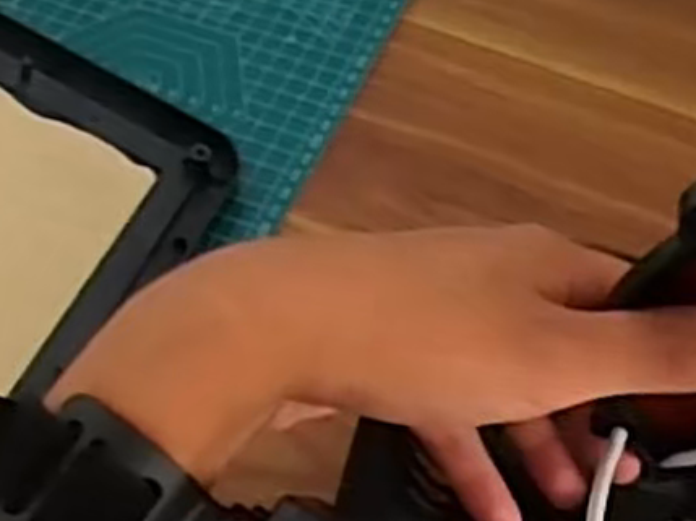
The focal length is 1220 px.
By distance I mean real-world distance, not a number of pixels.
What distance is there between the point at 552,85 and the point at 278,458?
215mm

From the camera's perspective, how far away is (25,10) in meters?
0.528

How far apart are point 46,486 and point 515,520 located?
15.1cm

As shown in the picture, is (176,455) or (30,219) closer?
(176,455)

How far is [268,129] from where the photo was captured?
494 millimetres

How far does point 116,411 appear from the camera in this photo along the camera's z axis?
0.883 feet

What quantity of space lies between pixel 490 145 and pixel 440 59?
0.052 meters

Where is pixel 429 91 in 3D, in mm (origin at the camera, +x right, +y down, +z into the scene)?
(34, -72, 518)

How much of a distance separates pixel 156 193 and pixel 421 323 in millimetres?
198

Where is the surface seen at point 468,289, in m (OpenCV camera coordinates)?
(0.028, 0.007, 0.292)

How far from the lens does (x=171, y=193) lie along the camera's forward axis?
0.456 metres

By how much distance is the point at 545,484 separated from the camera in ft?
1.220

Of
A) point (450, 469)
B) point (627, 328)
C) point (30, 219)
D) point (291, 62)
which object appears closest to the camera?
point (627, 328)

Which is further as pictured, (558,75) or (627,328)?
(558,75)

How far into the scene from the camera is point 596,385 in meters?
0.294

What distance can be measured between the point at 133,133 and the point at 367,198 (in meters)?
0.094

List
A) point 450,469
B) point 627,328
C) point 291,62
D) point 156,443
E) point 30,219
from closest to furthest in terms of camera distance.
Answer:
point 156,443
point 627,328
point 450,469
point 30,219
point 291,62

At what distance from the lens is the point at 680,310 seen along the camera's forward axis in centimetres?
30.6

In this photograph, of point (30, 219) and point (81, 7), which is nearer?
point (30, 219)

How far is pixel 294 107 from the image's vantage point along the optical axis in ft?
1.649

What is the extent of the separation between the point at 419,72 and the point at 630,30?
0.329 feet

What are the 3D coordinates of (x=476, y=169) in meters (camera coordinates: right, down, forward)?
(0.051, -0.037, 0.492)

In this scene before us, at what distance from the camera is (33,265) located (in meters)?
0.431
